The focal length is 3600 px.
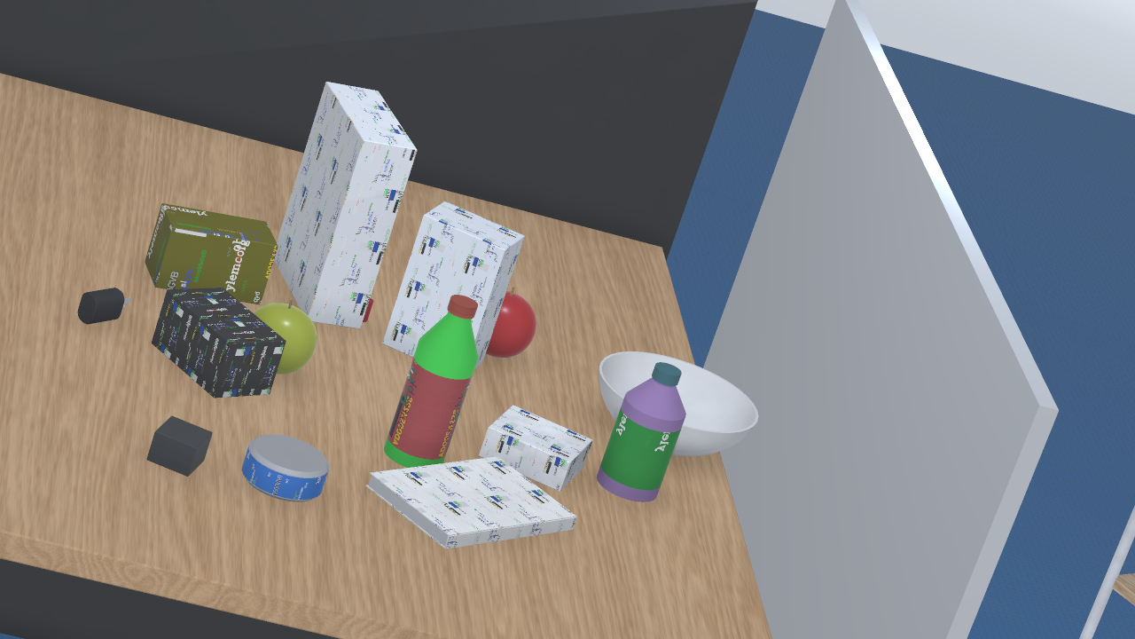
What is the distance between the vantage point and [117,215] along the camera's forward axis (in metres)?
4.176

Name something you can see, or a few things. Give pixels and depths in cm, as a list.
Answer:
- bottle (644, 437): 387.1 cm

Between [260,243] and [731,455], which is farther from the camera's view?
[731,455]

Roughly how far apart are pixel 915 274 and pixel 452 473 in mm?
559

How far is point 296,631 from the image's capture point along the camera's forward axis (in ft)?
15.833

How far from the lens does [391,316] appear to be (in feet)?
13.328

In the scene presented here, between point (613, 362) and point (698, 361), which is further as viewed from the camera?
point (698, 361)

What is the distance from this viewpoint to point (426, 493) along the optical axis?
371.6 cm

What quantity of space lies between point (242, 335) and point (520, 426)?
1.052 ft

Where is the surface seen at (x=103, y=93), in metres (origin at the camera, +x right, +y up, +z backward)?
(-0.580, 0.282, -4.494)

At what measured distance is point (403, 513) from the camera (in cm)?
369.2

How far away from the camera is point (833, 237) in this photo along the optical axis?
427.7 centimetres

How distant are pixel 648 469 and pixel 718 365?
31.15 inches

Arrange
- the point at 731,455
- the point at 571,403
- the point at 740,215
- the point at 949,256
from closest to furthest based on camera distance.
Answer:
the point at 949,256 < the point at 571,403 < the point at 731,455 < the point at 740,215

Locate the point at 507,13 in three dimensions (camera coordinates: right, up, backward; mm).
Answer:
(-75, 382, -4497)

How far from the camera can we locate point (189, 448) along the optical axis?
3.606m

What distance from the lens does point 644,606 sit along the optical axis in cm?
367.3

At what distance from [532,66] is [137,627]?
3.089ft
